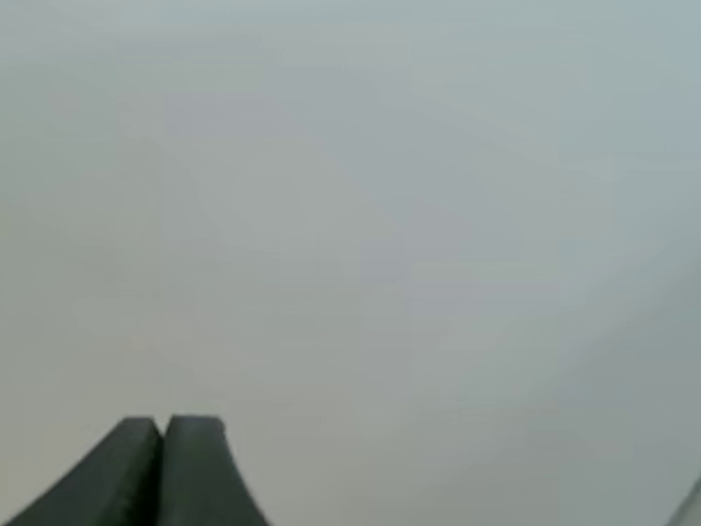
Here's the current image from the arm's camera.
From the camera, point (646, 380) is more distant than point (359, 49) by 0.106 metres.
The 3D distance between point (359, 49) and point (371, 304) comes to 0.145 metres.
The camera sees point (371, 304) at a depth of 0.516 metres.
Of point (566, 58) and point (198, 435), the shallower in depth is point (198, 435).
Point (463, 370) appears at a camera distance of 0.542 metres.
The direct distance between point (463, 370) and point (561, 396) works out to 0.067 metres.
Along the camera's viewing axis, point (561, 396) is 0.561 metres out.
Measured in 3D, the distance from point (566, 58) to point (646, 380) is 0.210 metres.
